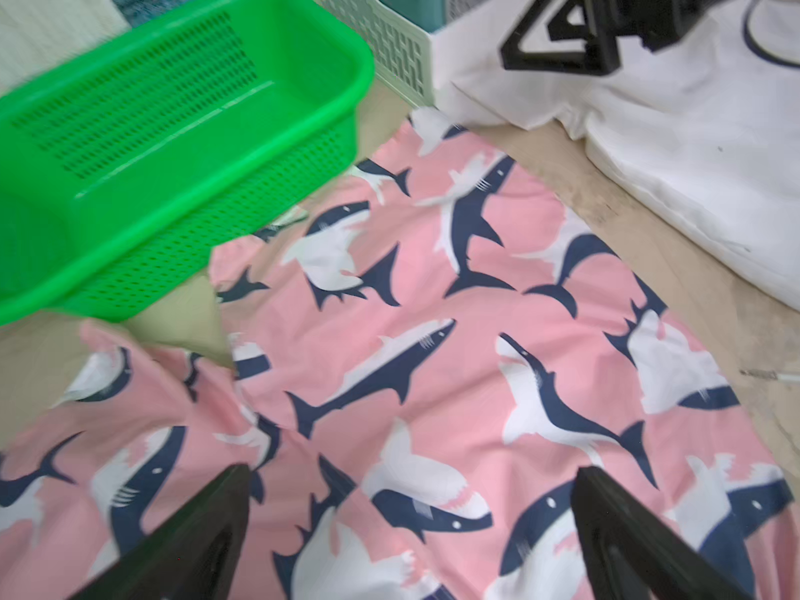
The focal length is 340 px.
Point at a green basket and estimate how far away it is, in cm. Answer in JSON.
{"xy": [140, 157], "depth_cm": 40.1}
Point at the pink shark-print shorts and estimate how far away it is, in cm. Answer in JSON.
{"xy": [460, 357], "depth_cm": 27.4}
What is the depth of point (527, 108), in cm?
35.1
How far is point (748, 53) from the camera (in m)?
0.341
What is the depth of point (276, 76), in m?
0.441
